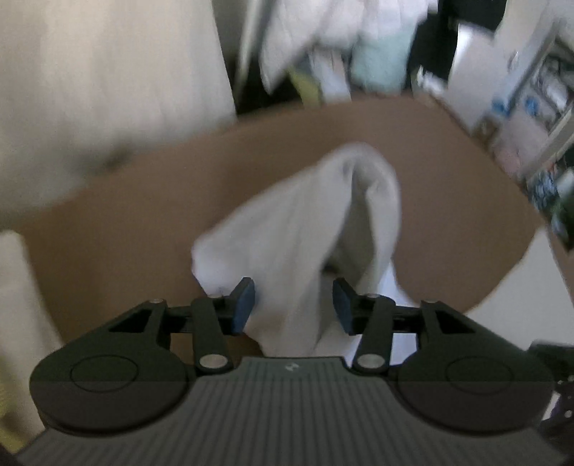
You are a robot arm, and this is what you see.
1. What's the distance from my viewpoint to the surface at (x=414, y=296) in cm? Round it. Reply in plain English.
The camera is 22 centimeters from the surface at (x=414, y=296).
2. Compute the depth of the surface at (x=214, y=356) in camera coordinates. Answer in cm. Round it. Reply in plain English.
Approximately 7 centimeters.
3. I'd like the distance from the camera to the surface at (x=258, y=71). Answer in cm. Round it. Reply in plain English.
The surface at (x=258, y=71) sits about 67 centimeters away.
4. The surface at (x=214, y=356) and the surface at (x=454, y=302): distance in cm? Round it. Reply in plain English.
It's about 24 centimeters.
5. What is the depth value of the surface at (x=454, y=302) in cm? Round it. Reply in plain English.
That's 22 centimeters.
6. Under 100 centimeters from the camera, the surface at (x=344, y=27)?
yes
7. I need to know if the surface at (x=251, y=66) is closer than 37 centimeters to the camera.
no
